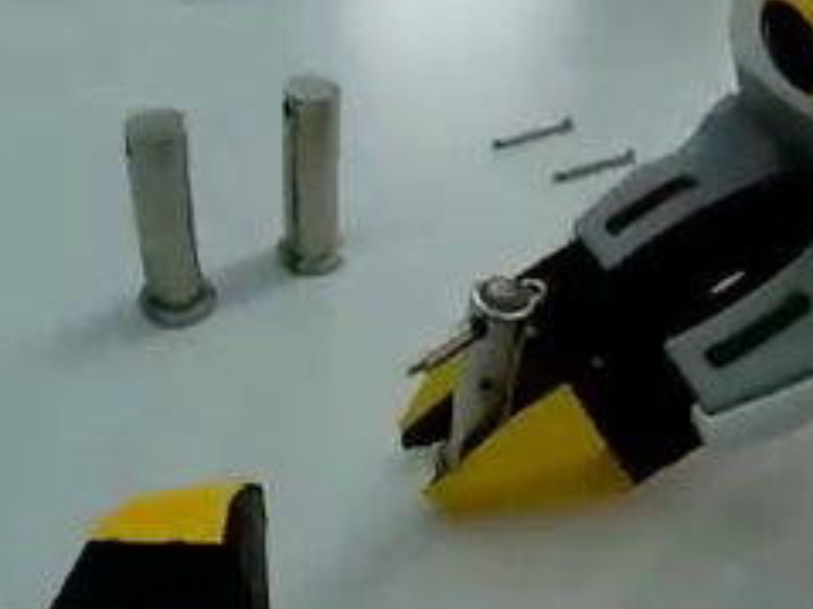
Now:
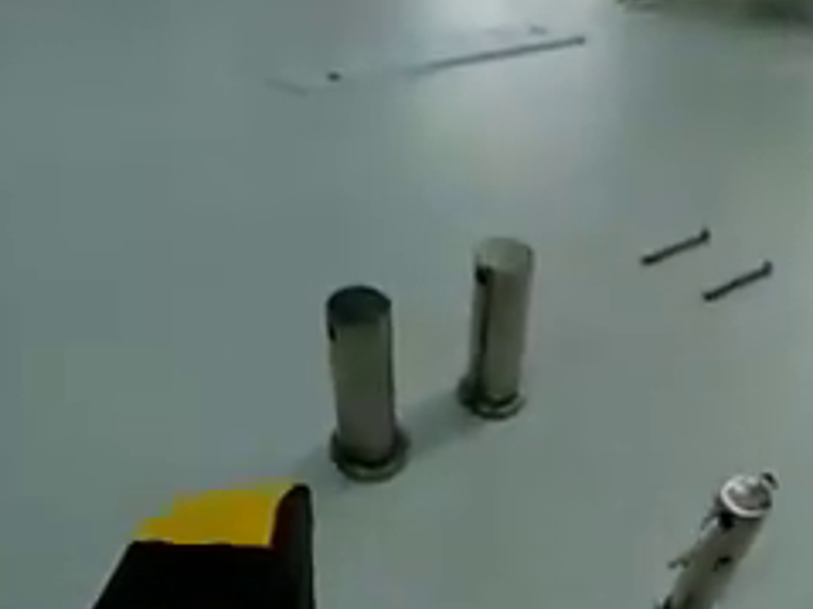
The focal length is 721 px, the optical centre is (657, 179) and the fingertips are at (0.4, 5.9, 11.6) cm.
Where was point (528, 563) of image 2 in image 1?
[313, 409]
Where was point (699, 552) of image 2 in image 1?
[446, 359]
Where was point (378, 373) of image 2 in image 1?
[176, 210]
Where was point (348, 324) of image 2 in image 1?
[142, 152]
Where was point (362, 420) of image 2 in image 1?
[164, 262]
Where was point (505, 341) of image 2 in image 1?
[317, 190]
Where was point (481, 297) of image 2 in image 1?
[289, 137]
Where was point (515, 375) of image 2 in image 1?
[330, 230]
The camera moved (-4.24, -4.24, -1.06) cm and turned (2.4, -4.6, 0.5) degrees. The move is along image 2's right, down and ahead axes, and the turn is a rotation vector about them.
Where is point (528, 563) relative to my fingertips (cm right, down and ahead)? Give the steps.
In image 1: (313, 409)
Lens distortion: too large to triangulate
Depth by eye ≈ 19.7 cm
Right of the camera ≈ -4.0 cm
Down from the camera ≈ 11.8 cm
Offset = (right, down, depth) - fingertips = (-4.0, 11.8, 19.7) - (0.4, 5.9, 11.6) = (-4.4, 5.9, 8.1) cm
Is that point where the fingertips would close? no
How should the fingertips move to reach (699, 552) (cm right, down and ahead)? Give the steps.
In image 1: (446, 359)
Lens distortion: too large to triangulate
Depth by eye ≈ 16.7 cm
Right of the camera ≈ 1.1 cm
Down from the camera ≈ 9.6 cm
Offset = (right, down, depth) - fingertips = (1.1, 9.6, 16.7) - (0.4, 5.9, 11.6) = (0.7, 3.7, 5.1) cm
Is that point where the fingertips would close? no
